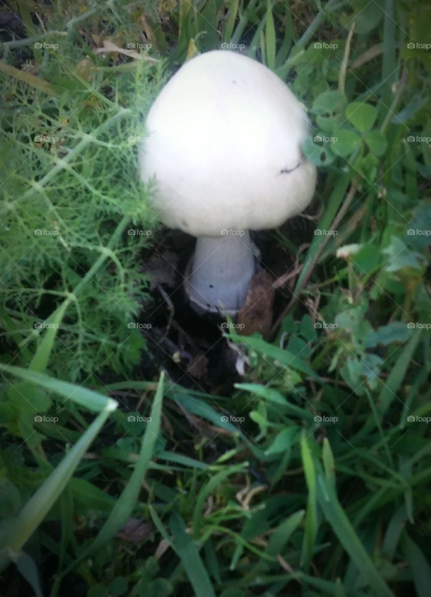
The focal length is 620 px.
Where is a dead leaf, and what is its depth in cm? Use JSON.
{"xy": [257, 306], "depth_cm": 24.0}
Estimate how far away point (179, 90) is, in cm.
20.1
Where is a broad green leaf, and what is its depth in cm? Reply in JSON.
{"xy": [388, 334], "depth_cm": 19.3}
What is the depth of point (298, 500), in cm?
19.3
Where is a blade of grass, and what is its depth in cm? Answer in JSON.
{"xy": [311, 503], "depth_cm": 17.6}
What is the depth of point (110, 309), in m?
0.215
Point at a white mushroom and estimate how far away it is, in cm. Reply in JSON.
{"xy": [225, 166], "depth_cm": 19.5}
